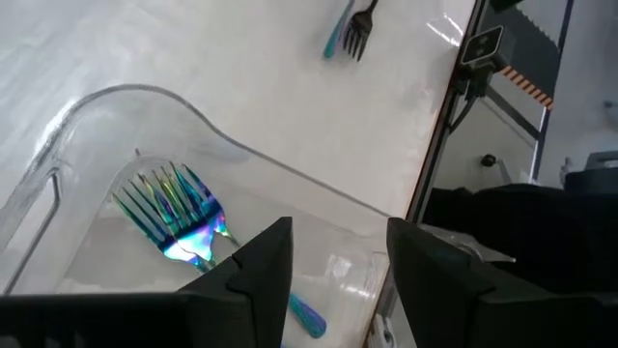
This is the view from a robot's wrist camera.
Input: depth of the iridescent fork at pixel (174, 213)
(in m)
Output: Looks like 0.251 metres.
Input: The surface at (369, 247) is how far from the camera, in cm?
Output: Approximately 33.3 centimetres.
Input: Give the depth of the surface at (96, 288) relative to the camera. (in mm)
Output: That's 224 millimetres.
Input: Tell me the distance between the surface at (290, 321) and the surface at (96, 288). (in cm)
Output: They're about 15.6 centimetres apart.
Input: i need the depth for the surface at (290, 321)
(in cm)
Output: Roughly 28.1 centimetres.
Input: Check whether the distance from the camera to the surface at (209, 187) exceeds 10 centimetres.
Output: yes
